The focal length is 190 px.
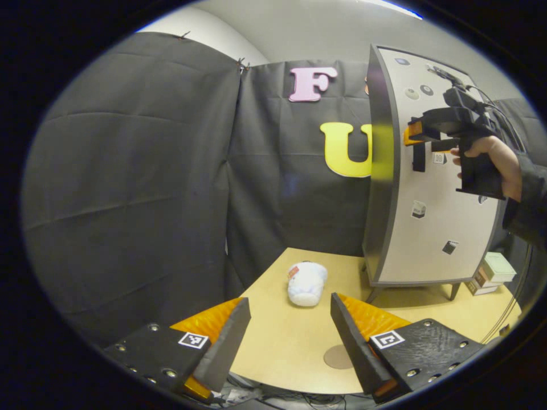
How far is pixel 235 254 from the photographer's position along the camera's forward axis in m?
0.58

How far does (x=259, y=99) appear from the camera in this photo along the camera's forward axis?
46.1cm

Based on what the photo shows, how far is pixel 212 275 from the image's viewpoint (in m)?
0.51

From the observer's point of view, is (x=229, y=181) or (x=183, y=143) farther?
(x=229, y=181)

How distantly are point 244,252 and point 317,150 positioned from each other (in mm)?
408

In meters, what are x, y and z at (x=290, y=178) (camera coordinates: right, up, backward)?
(0.042, 0.076, -0.455)

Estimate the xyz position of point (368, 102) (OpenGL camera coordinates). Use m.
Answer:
(0.232, 0.298, -0.346)

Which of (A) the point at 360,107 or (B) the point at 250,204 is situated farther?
(B) the point at 250,204

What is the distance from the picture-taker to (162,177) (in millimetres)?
368

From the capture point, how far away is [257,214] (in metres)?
0.51

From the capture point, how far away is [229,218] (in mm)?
552

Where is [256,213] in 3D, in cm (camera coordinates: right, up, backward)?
(-4.8, -2.8, -51.3)

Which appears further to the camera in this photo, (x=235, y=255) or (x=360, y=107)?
(x=235, y=255)

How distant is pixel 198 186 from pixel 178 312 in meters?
0.44

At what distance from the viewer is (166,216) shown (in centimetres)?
38.8

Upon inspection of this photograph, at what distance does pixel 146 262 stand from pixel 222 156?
382 mm

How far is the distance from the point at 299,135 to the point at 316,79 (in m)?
0.21

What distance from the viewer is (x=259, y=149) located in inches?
18.77

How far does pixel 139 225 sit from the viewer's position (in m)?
0.33

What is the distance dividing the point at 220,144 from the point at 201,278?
45.0 cm

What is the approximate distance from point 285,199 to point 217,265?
1.025 ft

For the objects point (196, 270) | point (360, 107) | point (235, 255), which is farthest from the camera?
point (235, 255)

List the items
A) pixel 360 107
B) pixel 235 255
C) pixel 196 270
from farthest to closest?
1. pixel 235 255
2. pixel 196 270
3. pixel 360 107
